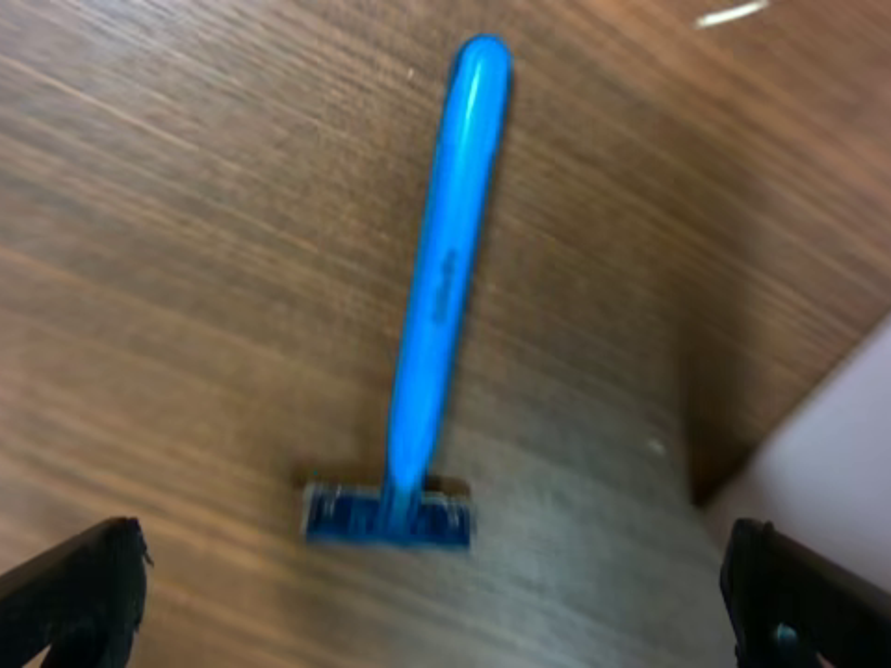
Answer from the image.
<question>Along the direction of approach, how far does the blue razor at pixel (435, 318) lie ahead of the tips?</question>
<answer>~3.8 cm</answer>
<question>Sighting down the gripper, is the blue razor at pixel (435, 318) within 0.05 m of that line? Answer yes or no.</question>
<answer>yes</answer>
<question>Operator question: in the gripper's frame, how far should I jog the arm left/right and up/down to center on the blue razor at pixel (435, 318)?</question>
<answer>0.1 cm to the right and 2.3 cm up</answer>
